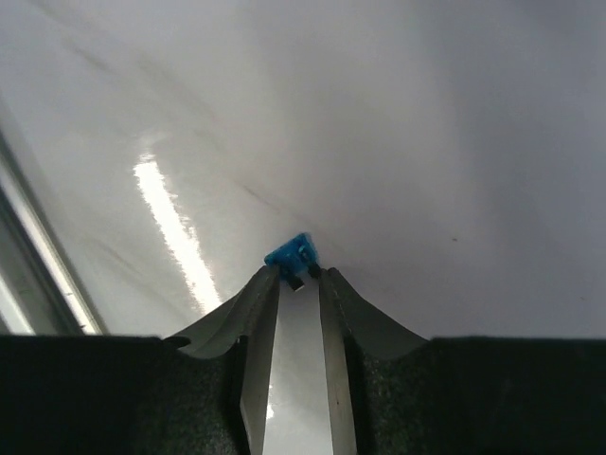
depth to the spot at pixel (383,405) - 5 centimeters
Distance (the spot at pixel (347,311), the spot at pixel (98,287)) - 11 centimeters
est. distance the spot at pixel (387,30) to the spot at pixel (225,152) - 8 centimeters
the spot at pixel (387,30) depth (from camera) - 14 centimeters
the spot at pixel (225,152) depth estimate - 14 centimeters
